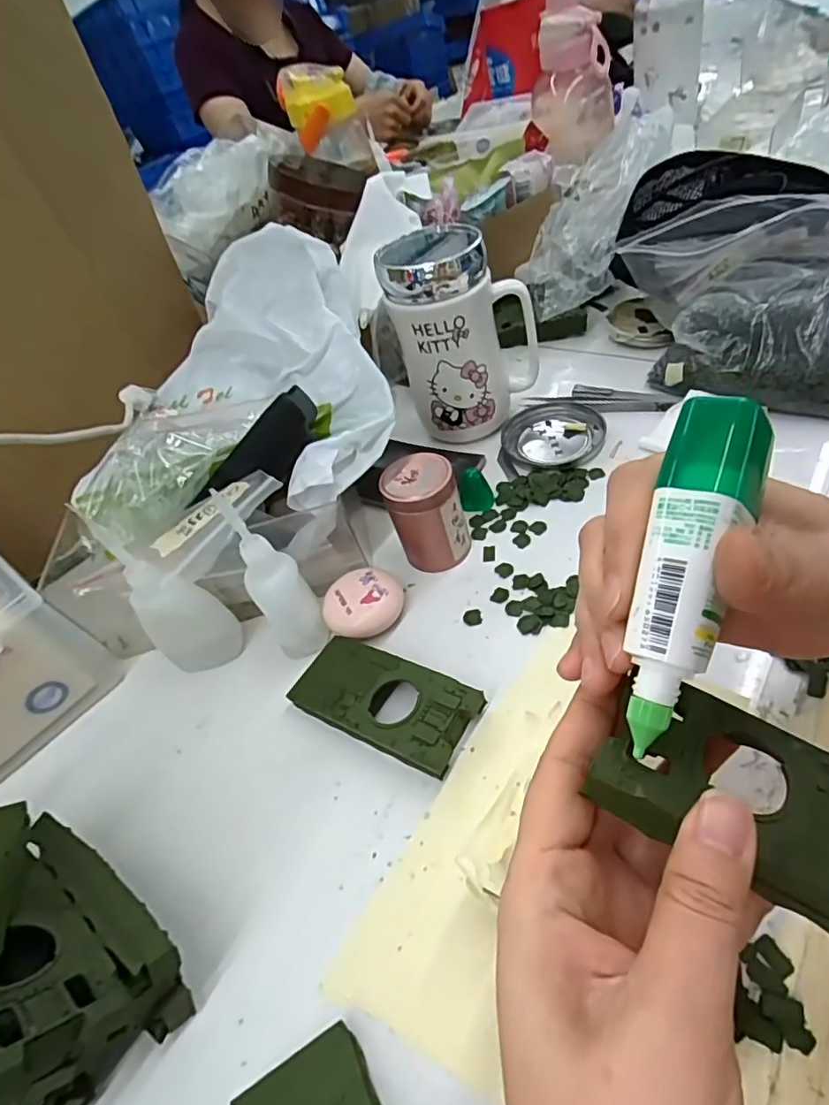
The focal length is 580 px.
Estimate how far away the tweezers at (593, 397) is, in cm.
46.6
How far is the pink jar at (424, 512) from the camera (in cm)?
36.6
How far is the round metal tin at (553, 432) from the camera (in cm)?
45.1
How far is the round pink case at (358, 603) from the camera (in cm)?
35.2
